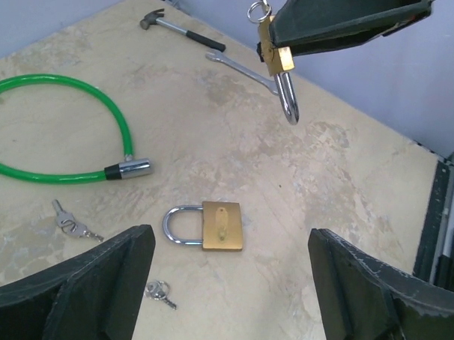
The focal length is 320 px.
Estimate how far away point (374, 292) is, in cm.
7.7
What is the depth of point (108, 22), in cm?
60.9
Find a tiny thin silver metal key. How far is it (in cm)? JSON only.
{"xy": [157, 288], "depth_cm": 36.9}
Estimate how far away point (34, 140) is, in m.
0.438
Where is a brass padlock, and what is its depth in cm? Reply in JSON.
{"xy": [222, 213], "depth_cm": 42.5}
